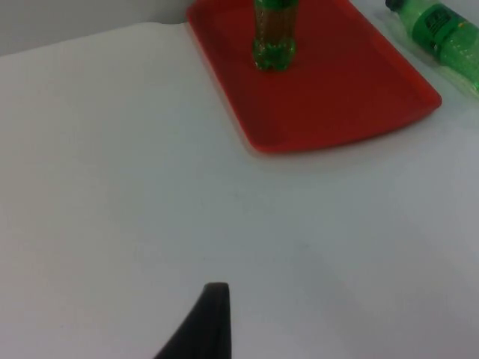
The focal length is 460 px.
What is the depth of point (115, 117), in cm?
58.6
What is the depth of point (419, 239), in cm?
46.7
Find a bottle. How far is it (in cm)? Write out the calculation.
Position in the image: (273, 44)
Endpoints: (256, 34), (293, 35)
Size in the image = √((293 - 256)² + (35 - 34)²) = 37 px
Real size ≈ 5.0 cm
Distance from the camera = focal length × real size / size in the image = 460 × 5.0 / 37 = 62.2 cm
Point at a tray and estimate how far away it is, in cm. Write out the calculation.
Position in the image: (348, 89)
Endpoints: (217, 76), (421, 76)
Size in the image = 421 - 217 = 204 px
Real size ≈ 27.3 cm
Distance from the camera = focal length × real size / size in the image = 460 × 27.3 / 204 = 61.6 cm
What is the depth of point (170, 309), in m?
0.42
